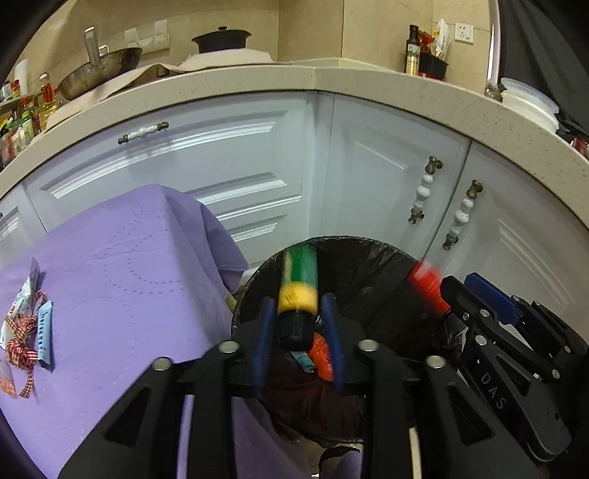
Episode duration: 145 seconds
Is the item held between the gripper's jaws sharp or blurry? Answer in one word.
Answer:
Blurry
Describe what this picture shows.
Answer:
A black robotic gripper holds a blurry item above a black-lined bin in a kitchen, next to a table with a purple cloth and in front of white cabinets.
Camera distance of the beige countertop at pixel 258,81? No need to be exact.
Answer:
38 centimeters
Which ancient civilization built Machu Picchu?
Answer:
The Inca
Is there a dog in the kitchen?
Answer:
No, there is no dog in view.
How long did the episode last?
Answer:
145 seconds
